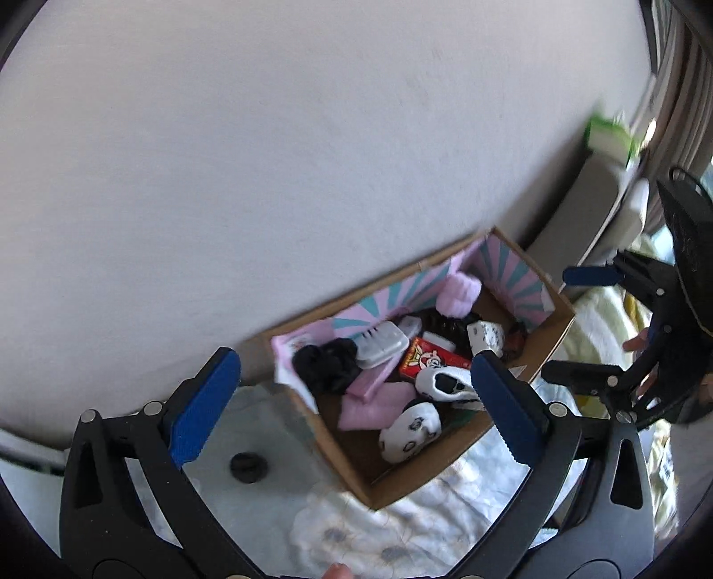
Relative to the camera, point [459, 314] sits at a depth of 14.3 inches.
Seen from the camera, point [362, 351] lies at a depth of 12.4 inches.
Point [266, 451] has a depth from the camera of 12.6 inches.
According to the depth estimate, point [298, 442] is 13.2 inches from the camera.
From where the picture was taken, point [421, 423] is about 10.9 inches away.
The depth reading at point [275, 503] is 10.9 inches.
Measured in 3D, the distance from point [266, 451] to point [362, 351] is 8.1 inches.
